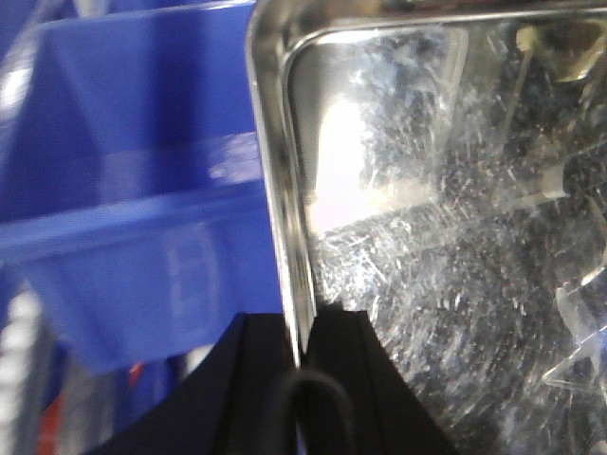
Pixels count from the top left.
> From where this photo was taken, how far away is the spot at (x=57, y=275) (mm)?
Its depth is about 301 millimetres.
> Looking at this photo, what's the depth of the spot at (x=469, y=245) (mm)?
The depth is 169 millimetres.
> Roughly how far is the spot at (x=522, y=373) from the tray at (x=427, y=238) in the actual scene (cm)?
Roughly 5.7 centimetres.
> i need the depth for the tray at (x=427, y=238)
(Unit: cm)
Roughly 16.5 centimetres from the viewpoint.
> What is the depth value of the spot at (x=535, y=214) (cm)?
It's roughly 17.9 centimetres from the lens.
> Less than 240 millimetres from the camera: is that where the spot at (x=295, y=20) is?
yes
